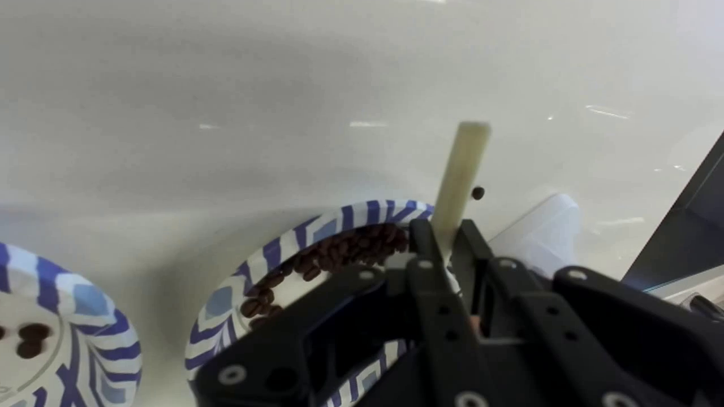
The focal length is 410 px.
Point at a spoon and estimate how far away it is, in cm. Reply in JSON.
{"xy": [461, 170], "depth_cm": 14.9}
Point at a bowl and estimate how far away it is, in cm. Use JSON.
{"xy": [272, 254], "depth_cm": 15.8}
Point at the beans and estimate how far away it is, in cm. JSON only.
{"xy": [343, 248], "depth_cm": 21.3}
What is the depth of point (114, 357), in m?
0.147
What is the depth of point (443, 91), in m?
0.197
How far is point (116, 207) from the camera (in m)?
0.157
